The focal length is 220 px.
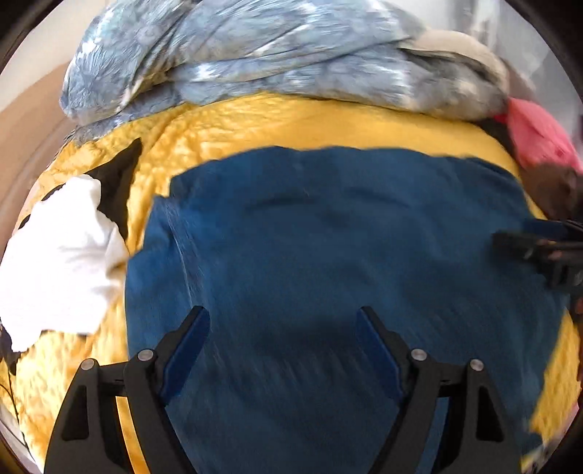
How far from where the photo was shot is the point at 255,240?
0.497 ft

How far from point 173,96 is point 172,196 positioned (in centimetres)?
36.9

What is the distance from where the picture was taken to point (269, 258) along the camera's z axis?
0.15 meters

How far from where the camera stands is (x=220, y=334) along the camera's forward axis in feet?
0.42

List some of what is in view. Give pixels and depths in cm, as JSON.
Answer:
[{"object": "flat blue garment", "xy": [328, 237], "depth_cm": 14.7}]

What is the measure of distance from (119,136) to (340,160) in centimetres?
45.7

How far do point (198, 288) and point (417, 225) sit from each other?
164 mm

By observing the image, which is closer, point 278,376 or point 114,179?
point 278,376

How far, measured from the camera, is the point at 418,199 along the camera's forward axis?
0.16 meters

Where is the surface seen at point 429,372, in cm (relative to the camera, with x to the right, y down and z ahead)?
(5.1, 4.3, 5.7)

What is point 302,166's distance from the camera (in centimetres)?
16.9

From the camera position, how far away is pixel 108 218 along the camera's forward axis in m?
0.18

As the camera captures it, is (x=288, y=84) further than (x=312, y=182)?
Yes

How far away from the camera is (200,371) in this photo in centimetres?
11.5

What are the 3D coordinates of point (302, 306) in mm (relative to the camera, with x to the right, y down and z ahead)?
(11, 34, 131)

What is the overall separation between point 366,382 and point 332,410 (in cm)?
2.5

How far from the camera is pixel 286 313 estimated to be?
130 millimetres

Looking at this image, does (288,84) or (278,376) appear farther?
(288,84)
